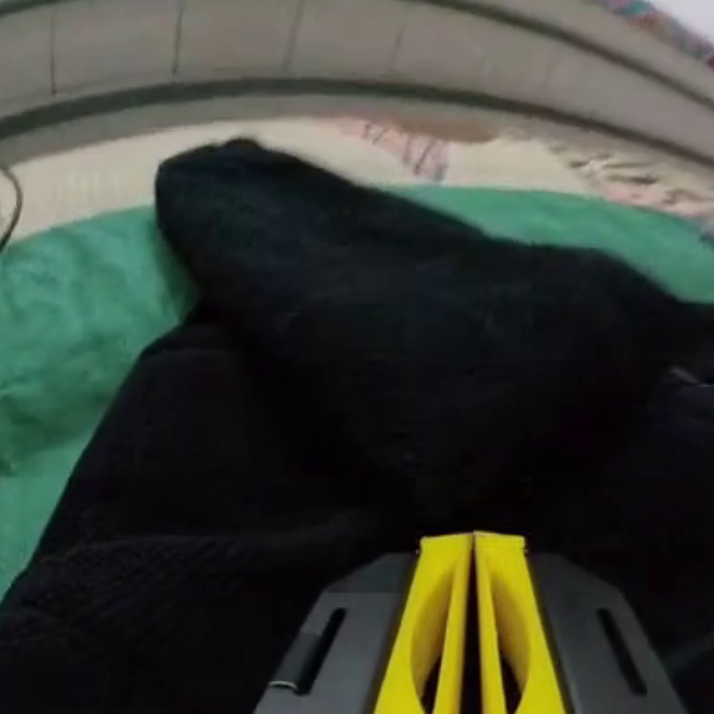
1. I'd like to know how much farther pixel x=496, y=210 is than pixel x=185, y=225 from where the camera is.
0.176 metres
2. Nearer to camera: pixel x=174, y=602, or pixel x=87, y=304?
pixel x=174, y=602
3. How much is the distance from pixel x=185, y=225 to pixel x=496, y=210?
0.310 metres
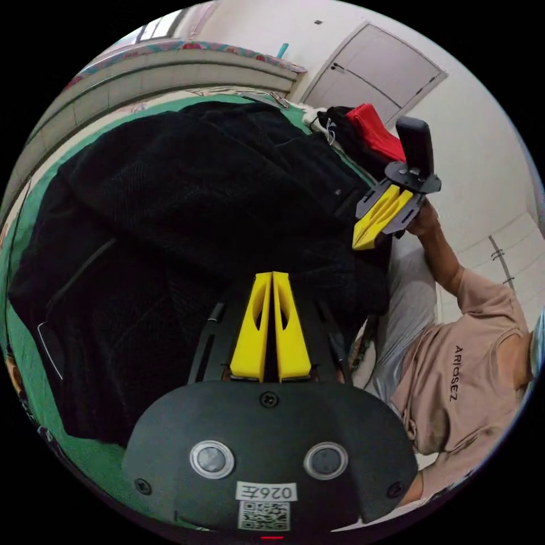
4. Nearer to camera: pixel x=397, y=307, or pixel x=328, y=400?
pixel x=328, y=400
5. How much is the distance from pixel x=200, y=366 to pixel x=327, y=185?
0.374 metres
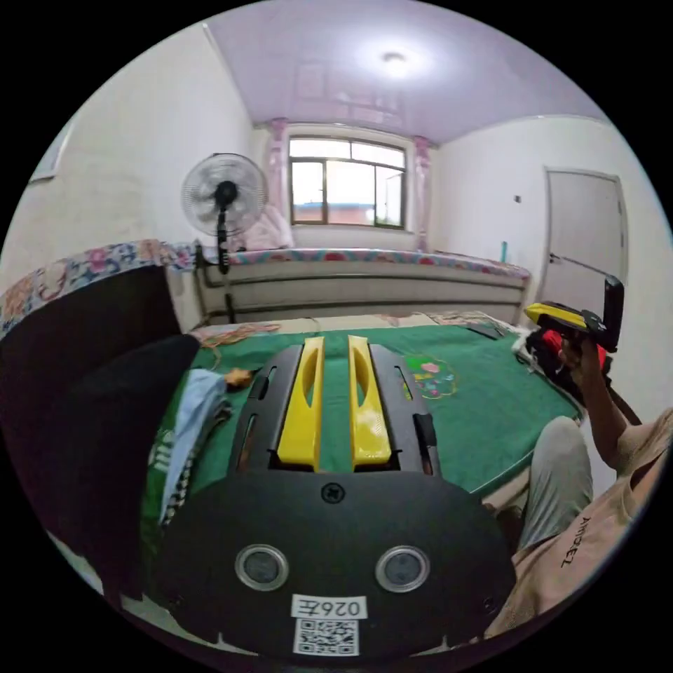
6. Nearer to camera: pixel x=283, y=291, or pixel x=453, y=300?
pixel x=283, y=291
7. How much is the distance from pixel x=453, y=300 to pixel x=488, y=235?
1.686 metres
